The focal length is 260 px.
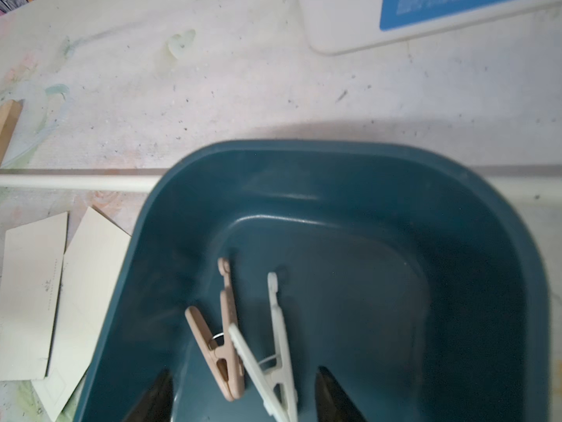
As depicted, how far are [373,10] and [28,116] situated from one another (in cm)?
40.9

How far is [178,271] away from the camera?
6.27 inches

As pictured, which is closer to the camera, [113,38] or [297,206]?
[297,206]

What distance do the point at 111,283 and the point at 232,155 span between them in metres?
0.161

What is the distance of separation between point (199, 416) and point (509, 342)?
0.525ft

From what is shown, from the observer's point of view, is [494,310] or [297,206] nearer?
[494,310]

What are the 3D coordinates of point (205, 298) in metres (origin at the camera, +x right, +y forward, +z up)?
(-0.054, 0.174, -0.058)

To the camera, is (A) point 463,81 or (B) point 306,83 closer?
(A) point 463,81

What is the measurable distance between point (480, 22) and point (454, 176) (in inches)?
5.99

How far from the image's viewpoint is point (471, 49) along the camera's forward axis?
19.6cm

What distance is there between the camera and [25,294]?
219mm

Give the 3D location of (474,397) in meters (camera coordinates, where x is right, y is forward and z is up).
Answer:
(0.071, 0.106, -0.065)

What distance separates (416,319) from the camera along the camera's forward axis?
147mm

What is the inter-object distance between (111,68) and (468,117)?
0.347 metres

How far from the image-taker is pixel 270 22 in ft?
0.818

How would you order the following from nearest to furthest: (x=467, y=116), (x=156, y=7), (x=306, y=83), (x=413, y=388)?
(x=413, y=388), (x=467, y=116), (x=306, y=83), (x=156, y=7)

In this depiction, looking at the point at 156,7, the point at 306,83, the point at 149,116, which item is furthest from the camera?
the point at 156,7

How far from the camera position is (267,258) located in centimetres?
17.6

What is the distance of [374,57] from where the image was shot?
212 mm

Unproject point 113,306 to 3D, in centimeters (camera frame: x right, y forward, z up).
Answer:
(-8.6, 12.0, -4.5)

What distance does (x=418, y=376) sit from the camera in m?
0.139

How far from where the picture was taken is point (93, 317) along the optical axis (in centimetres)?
19.6

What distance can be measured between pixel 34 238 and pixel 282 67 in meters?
0.293
